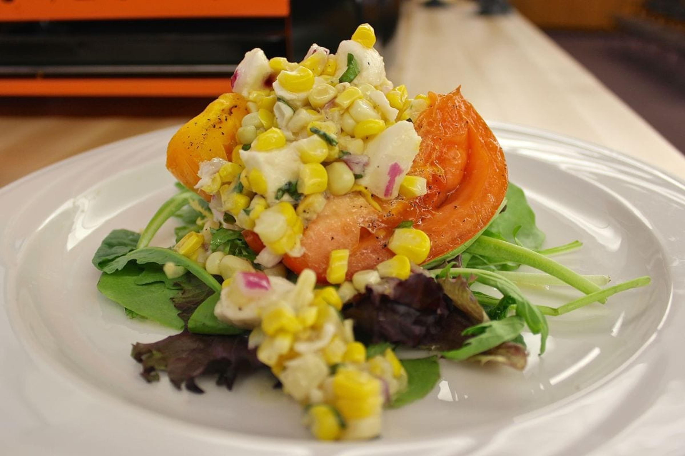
the purple-tinged lettuce leaf at (197, 358) depth: 253 mm
camera depth of the green stem of lettuce at (531, 260): 289 mm
range the white crab meat chunk at (390, 159) to the purple-tinged lettuce leaf at (197, 358): 84 mm
the green stem of lettuce at (531, 260) ↔ the orange tomato wedge at (436, 212) distance: 36 mm
the white crab meat chunk at (390, 159) z distance from camera: 266 mm
